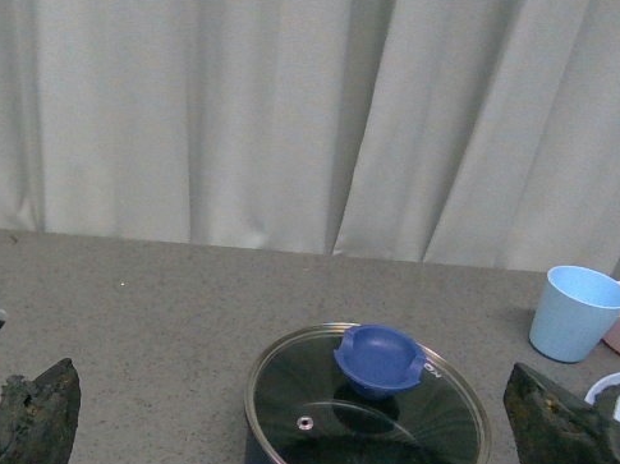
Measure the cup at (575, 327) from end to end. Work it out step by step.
Physical size ≈ 10.4 cm
Endpoints: (565, 361), (594, 270)
Size in pixels = √((594 - 565)² + (361 - 270)²) = 96 px
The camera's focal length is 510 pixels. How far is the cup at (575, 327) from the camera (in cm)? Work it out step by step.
Distance from the camera = focal length × physical size / size in pixels = 510 × 10.4 / 96 = 55.2 cm
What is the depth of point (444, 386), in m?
0.383
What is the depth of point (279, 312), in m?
0.589
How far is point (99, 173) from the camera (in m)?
0.667
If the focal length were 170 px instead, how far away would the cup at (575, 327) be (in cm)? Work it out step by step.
Distance from the camera = focal length × physical size / size in pixels = 170 × 10.4 / 96 = 18.4 cm
